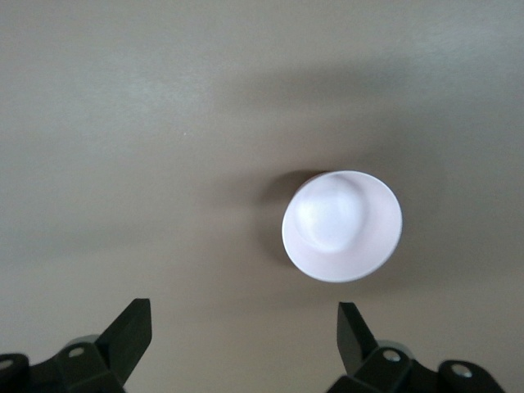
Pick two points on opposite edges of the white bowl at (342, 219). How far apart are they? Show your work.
Real size ~ 11.6 cm
Opposite edges: (341, 171), (341, 282)
Size in the image = 282 - 171 = 111 px
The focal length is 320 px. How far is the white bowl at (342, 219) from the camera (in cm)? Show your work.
Distance from the camera = focal length * real size / size in the image = 320 * 11.6 / 111 = 33.4 cm
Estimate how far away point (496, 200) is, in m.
0.36
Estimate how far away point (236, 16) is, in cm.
29.0
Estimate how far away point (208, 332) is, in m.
0.40
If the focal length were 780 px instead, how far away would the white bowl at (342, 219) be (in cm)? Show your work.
Distance from the camera = focal length * real size / size in the image = 780 * 11.6 / 111 = 81.5 cm
